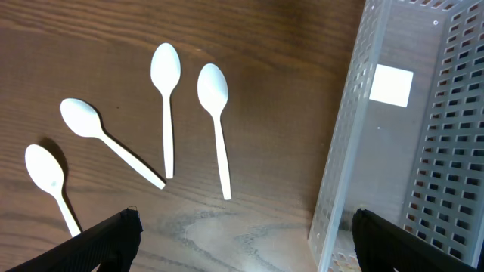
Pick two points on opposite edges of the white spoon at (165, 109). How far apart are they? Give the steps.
Physical size ≈ 15.8 cm
Endpoints: (165, 43), (165, 170)
Apparent size = 170 - 43 = 127 px
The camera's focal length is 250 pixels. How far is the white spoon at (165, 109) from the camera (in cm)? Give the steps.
Distance = focal length × physical size / apparent size = 250 × 15.8 / 127 = 31.1 cm
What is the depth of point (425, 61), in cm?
30.3
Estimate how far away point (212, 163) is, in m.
0.303
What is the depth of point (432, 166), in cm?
27.2
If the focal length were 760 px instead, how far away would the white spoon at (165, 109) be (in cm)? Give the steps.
Distance = focal length × physical size / apparent size = 760 × 15.8 / 127 = 94.6 cm
